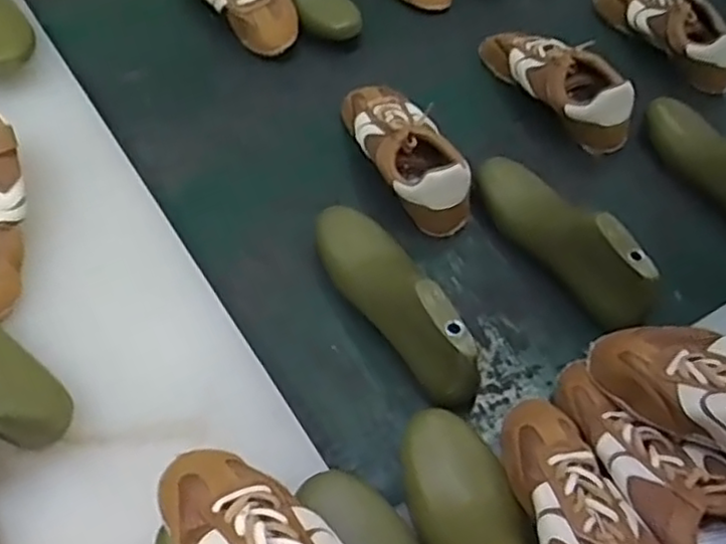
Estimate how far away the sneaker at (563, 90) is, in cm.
84.7
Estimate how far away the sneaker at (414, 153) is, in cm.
75.9
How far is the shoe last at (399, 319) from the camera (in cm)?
63.7
